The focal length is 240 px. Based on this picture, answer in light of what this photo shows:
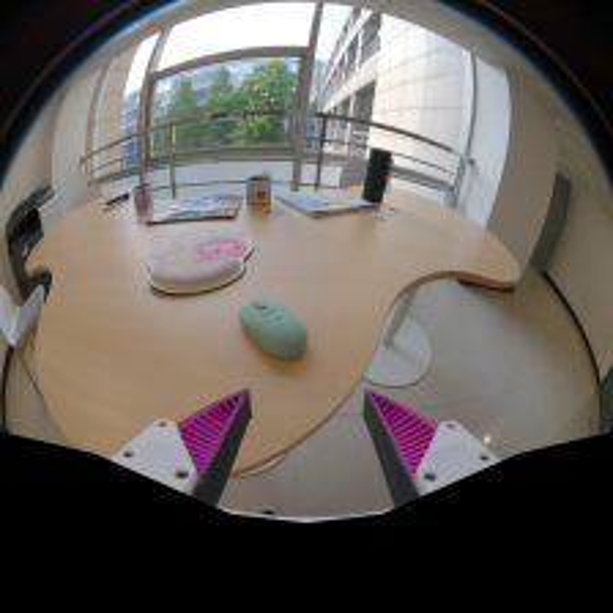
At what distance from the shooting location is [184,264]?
15.32 inches

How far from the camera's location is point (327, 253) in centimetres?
47.8

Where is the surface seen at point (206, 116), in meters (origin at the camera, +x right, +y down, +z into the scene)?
(-0.823, -1.553, 1.345)

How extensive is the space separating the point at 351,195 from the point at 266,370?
0.735m

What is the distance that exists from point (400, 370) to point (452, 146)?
2.217m

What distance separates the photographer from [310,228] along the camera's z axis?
1.839ft

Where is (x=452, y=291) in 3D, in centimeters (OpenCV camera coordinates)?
(128.0, -12.5, 182.0)

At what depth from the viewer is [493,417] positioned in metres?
0.943

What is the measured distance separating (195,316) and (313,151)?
1869 mm

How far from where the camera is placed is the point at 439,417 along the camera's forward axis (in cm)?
97.7

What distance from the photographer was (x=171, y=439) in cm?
8.1

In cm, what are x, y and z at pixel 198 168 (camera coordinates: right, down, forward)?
(-95.9, -121.4, 169.9)

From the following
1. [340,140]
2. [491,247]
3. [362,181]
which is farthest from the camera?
[340,140]

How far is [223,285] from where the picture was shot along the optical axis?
1.220ft

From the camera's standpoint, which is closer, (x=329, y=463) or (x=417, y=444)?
(x=417, y=444)

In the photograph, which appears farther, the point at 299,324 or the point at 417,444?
the point at 299,324

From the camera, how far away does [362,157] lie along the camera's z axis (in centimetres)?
167.9

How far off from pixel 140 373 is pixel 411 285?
484 mm

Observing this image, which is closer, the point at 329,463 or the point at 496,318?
the point at 329,463

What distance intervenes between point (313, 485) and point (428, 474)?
932 mm

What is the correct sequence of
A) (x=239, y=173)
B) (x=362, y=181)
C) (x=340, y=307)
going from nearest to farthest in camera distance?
(x=340, y=307) → (x=362, y=181) → (x=239, y=173)

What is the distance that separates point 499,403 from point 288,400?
1.521 meters

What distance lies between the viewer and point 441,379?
1.151m
